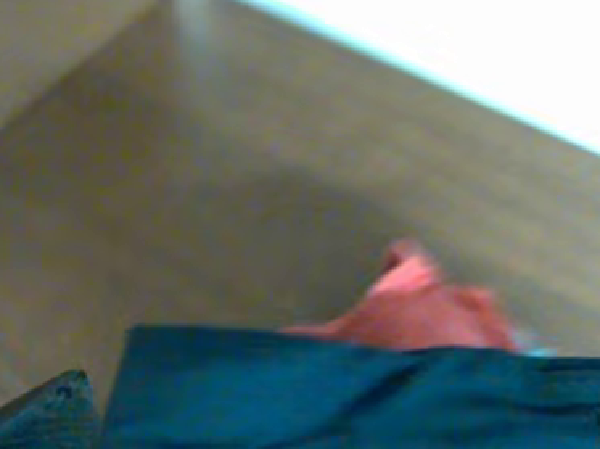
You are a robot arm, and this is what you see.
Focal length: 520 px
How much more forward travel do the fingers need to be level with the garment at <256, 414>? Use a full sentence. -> The approach depth from the fingertips to the garment at <256, 414> is about 149 mm.
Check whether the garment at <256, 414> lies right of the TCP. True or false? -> False
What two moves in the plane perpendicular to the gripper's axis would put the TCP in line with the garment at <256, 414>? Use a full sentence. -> Aligning the claw with the garment at <256, 414> in the gripper frame takes 56 mm to the left and 167 mm down.
